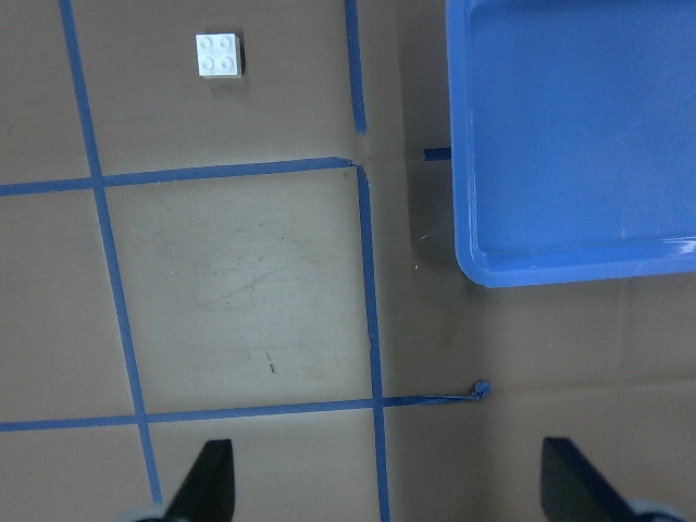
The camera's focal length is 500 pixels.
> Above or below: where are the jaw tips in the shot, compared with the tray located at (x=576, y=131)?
Below.
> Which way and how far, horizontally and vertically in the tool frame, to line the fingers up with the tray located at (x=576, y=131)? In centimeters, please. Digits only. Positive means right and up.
(18.5, 14.1)
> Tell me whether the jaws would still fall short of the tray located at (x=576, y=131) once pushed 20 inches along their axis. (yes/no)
No.
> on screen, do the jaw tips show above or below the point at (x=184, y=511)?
Above.
